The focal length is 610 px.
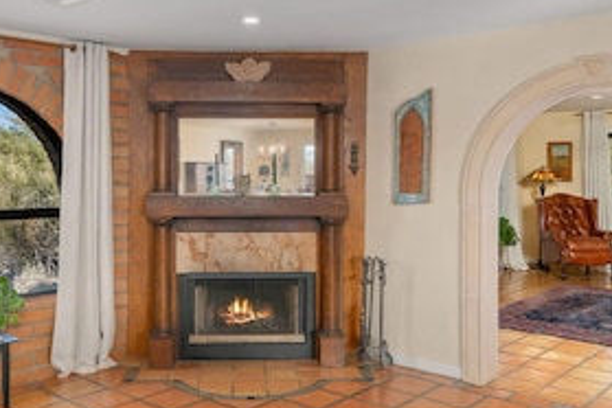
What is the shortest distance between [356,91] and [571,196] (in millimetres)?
5341

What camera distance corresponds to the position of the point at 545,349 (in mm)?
5001

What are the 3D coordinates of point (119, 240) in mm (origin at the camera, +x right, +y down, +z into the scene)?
(-1377, 260, 4396)

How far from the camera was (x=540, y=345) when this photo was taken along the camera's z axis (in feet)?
16.8

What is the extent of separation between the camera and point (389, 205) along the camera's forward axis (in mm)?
4563

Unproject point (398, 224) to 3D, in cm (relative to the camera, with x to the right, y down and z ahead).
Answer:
(66, 14, 453)

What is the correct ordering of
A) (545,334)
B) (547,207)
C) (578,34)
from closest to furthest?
1. (578,34)
2. (545,334)
3. (547,207)

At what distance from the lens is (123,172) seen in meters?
4.38

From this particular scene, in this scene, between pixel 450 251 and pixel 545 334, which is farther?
pixel 545 334

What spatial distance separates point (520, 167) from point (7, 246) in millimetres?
7325

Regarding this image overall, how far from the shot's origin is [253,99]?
14.3 feet

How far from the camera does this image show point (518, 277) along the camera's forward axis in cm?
828

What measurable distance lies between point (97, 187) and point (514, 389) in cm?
308

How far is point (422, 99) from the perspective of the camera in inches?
171

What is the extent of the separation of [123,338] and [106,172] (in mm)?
1240

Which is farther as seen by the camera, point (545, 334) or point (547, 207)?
point (547, 207)

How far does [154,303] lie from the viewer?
444 cm

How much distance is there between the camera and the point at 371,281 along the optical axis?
15.1 ft

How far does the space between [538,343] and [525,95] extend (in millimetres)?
2277

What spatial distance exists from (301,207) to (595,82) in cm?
202

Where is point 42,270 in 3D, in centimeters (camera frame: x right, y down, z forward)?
(-185, 46, 417)

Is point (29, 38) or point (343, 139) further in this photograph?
point (343, 139)

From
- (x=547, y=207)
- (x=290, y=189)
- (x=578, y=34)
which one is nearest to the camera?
(x=578, y=34)
